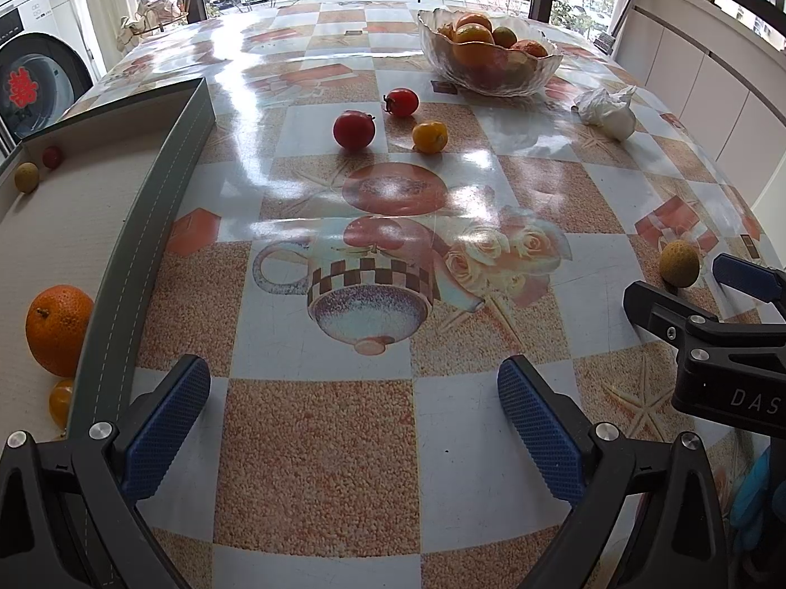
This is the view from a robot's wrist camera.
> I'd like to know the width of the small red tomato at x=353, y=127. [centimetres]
2.3
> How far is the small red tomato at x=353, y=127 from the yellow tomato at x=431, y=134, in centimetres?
4.3
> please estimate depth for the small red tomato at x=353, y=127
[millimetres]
178
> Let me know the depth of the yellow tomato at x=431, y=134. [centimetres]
17.7
